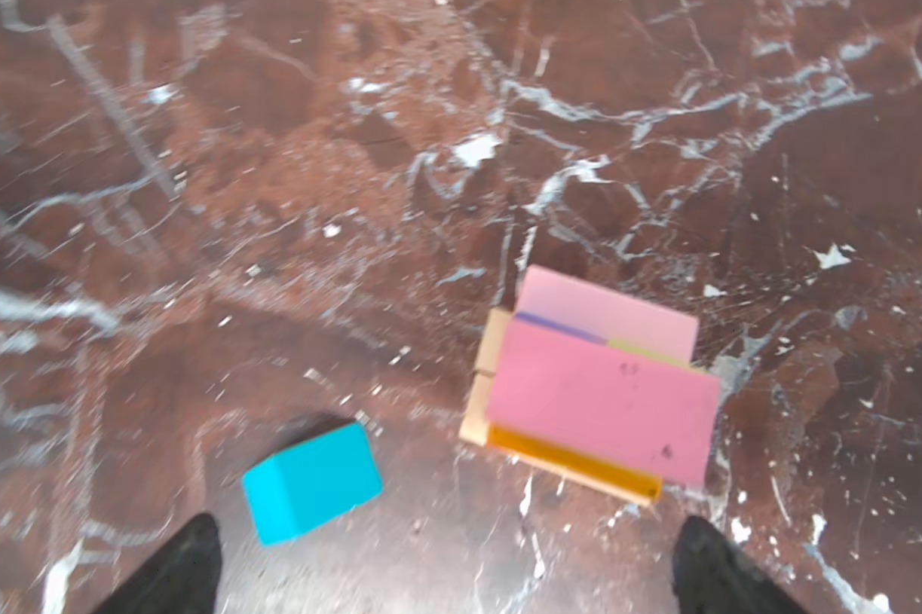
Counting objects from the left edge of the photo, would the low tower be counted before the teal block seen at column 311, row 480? no
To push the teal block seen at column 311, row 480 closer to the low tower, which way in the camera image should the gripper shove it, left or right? right
